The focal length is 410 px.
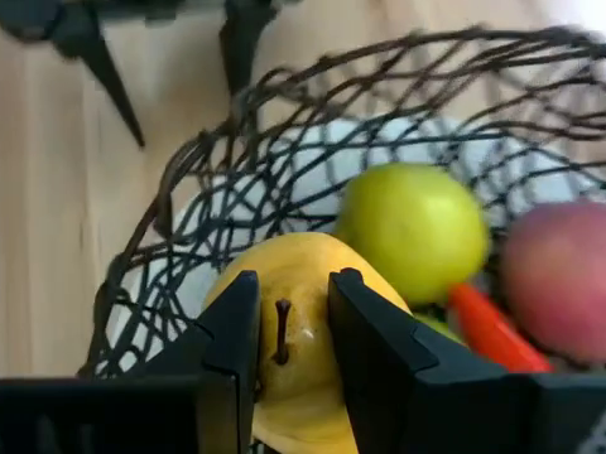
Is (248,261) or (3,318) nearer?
(248,261)

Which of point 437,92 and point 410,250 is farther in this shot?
point 437,92

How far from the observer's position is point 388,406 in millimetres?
69

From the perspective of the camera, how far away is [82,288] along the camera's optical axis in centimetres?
25.6

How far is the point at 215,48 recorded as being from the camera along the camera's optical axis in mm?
312

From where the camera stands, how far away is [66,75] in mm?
306

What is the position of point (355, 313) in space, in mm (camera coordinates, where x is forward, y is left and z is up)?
(82, -10, -17)

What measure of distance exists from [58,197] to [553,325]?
306 mm

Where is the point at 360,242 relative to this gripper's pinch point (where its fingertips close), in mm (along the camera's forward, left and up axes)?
(89, -26, 11)

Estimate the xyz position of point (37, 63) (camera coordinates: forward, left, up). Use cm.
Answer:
(30.9, 21.3, 13.2)

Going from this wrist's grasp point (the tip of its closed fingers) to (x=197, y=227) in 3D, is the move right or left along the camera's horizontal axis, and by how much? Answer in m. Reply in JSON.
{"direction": "left", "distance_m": 0.070}

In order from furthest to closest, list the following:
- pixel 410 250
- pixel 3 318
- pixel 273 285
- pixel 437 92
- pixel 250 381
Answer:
pixel 437 92
pixel 3 318
pixel 410 250
pixel 273 285
pixel 250 381

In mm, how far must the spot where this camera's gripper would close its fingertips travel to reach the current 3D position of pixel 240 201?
169

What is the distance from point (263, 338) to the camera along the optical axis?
0.307 feet

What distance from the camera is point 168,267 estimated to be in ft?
0.834

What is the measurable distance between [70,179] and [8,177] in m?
0.048

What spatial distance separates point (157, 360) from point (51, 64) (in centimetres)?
34.0

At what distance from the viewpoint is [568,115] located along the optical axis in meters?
0.297

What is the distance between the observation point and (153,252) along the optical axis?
260 mm

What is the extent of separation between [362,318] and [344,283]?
1.8 cm

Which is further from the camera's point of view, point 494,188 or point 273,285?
point 494,188

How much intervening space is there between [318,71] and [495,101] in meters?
0.126

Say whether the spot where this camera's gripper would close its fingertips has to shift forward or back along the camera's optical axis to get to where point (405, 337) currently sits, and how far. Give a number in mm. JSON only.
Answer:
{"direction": "back", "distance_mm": 39}

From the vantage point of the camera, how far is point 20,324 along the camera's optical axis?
0.816 feet

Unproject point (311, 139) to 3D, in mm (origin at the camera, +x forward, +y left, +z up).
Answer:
(287, -5, 61)

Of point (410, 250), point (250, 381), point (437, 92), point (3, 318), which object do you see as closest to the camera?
point (250, 381)

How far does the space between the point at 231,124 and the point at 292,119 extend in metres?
0.043
